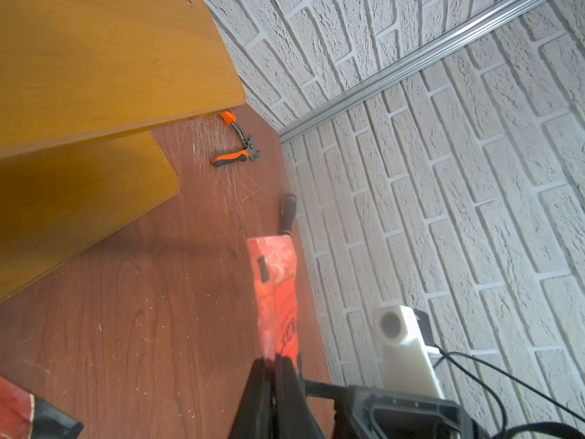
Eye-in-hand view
Please compute the straight-line distance between the spot at pixel (195, 168) and the spot at pixel (511, 42). Answer in centimeters. Answer in JSON.

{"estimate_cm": 70.9}

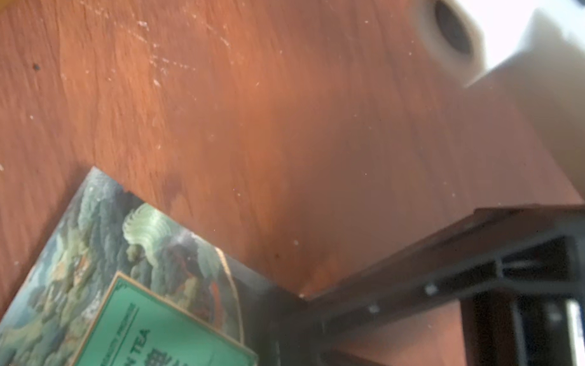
Please compute the straight-line distance between the spot at pixel (523, 237) and the spot at pixel (137, 86). Answer in centimeters. Answer in JSON.

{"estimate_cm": 11.4}

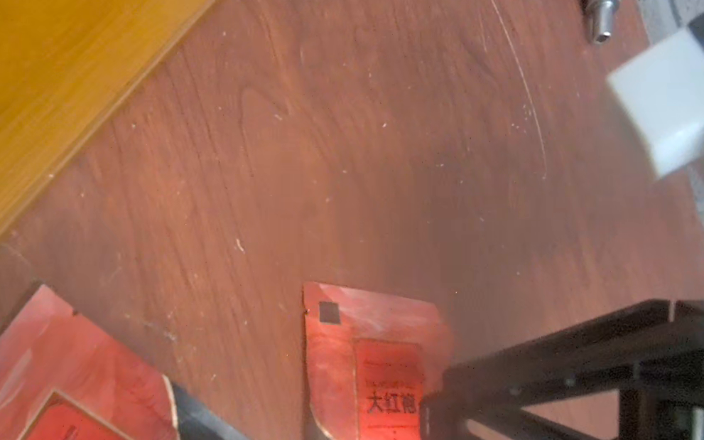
Please compute the straight-line distance between the spot at pixel (117, 170) and the spot at pixel (101, 140). Answer in centimeters. Answer in JSON.

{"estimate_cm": 1.0}

